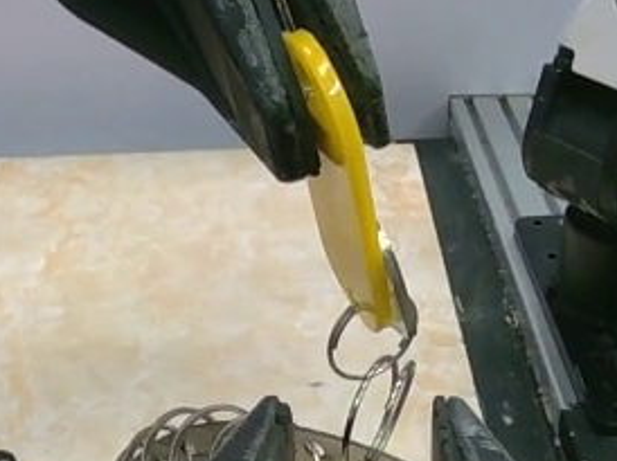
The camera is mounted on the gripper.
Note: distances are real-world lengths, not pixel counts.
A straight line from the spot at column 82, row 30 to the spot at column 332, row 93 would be 675 mm long.
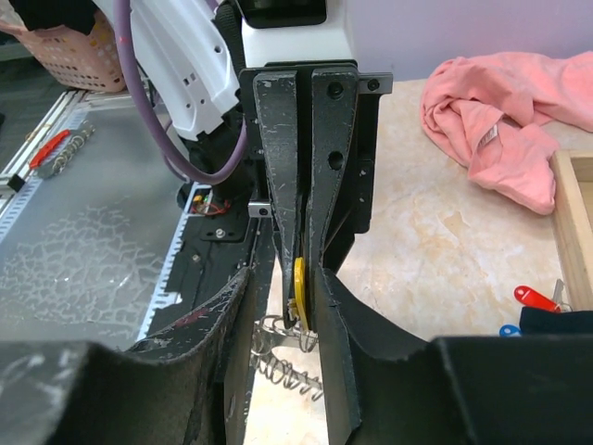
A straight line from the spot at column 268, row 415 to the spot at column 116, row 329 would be 242 mm long.
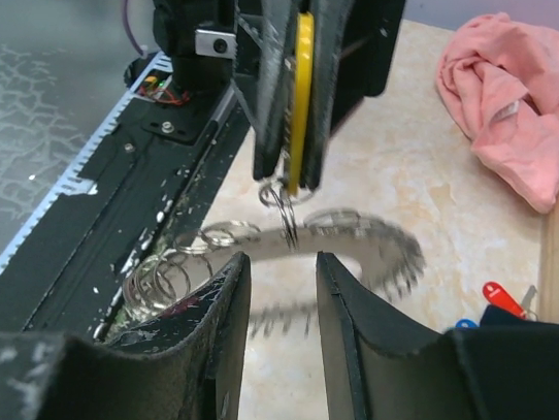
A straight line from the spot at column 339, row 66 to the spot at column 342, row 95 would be 11 mm long.
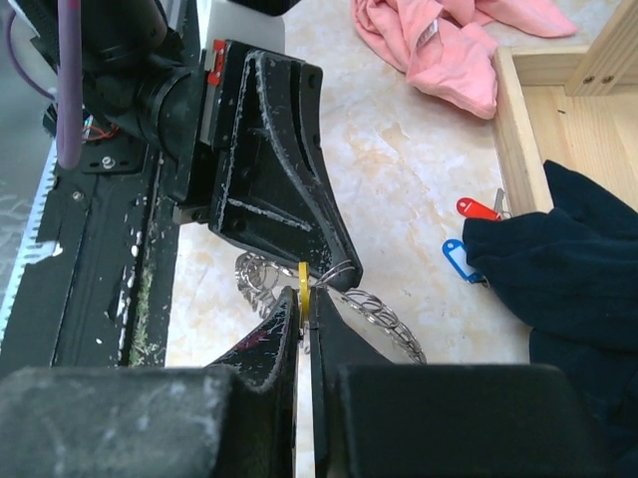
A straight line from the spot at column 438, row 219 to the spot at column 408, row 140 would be 107 mm long.
